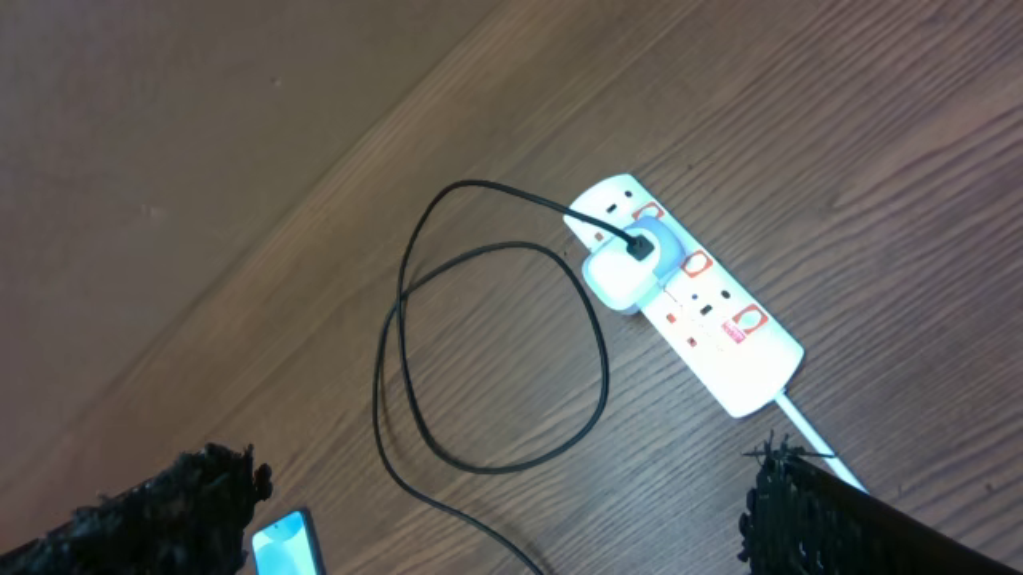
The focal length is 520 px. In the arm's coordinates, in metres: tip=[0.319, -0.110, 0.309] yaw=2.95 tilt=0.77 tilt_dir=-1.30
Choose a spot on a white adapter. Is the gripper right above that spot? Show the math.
White adapter: at (737, 348)
Spot straight below the gripper: (684, 430)
Error right in the image: about 0.041 m
Error up in the image: about 0.055 m
Image right, in the arm's axes = (cos(yaw), sin(yaw)) = (cos(2.95), sin(2.95)) = (-0.982, 0.190)
Image up, in the arm's axes = (-sin(yaw), cos(yaw)) = (-0.190, -0.982)
Move = error right * image right + error up * image up = 0.041 * (-0.982, 0.190) + 0.055 * (-0.190, -0.982) = (-0.051, -0.046) m
Target = tip + move = (0.319, -0.110) + (-0.051, -0.046) = (0.268, -0.156) m
Distance to move = sqrt((-0.051)^2 + (-0.046)^2) = 0.069 m
Lined up (within 0.02 m)? 0.069 >= 0.02, so no
